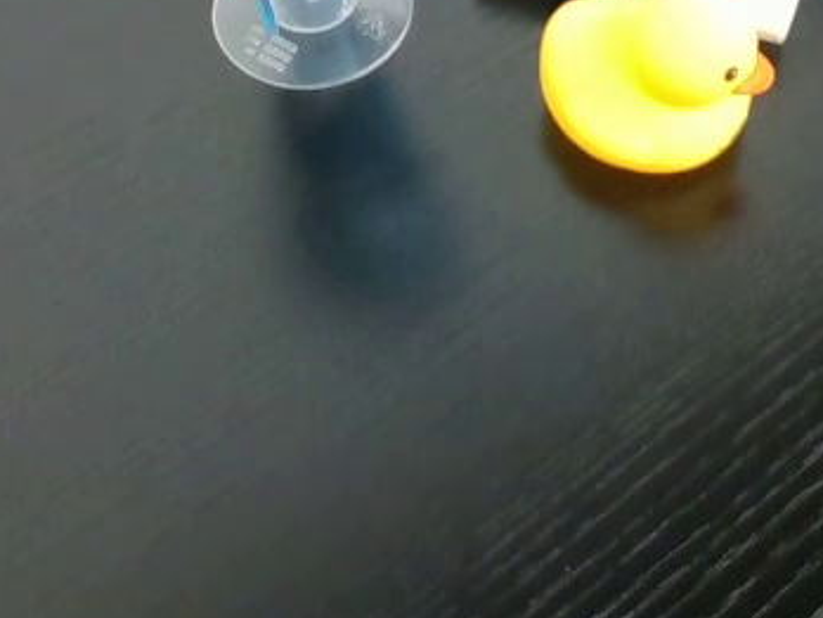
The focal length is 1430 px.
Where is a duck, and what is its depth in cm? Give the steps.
Location: (653, 76)
Edges: (547, 103), (765, 57)
Span in pixels = √((765 - 547)² + (103 - 57)²) = 223 px
Real span ≈ 5.3 cm
Distance = focal length · real span / span in pixels = 1430 · 5.3 / 223 = 34.0 cm
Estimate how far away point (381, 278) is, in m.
0.332
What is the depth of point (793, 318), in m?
0.322
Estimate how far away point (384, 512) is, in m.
0.300
